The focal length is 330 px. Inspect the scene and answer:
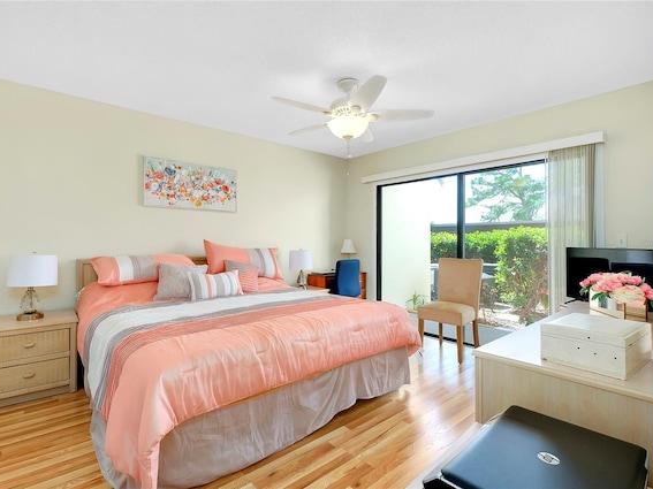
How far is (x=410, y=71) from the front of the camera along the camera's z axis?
8.37 feet

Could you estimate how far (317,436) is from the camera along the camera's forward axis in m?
2.05

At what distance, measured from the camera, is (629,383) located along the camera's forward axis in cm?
110

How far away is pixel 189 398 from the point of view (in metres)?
1.47

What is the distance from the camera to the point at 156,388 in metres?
1.37

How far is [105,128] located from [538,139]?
4169mm

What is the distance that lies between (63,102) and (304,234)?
296cm

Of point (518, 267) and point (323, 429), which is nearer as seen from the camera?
point (323, 429)

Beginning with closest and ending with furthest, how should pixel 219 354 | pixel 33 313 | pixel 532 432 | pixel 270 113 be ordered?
pixel 532 432, pixel 219 354, pixel 33 313, pixel 270 113

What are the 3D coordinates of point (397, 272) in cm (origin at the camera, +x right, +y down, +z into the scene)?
(106, 42, 504)

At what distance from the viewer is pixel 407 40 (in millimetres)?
2166

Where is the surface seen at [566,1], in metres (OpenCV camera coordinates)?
(1.30, -1.32, 1.85)

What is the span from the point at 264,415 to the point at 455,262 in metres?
2.68

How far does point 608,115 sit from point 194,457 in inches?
156

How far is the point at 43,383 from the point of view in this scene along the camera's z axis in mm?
2387

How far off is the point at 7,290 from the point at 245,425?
2423 mm

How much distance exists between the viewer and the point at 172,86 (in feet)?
9.00

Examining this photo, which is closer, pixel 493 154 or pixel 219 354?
pixel 219 354

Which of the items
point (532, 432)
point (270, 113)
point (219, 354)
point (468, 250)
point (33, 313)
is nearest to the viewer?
point (532, 432)

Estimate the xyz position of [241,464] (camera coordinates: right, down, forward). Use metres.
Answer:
(-0.45, 1.15, 1.71)

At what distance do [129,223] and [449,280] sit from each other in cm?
340

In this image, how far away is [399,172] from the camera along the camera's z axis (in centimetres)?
441

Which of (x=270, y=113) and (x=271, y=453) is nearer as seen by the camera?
(x=271, y=453)
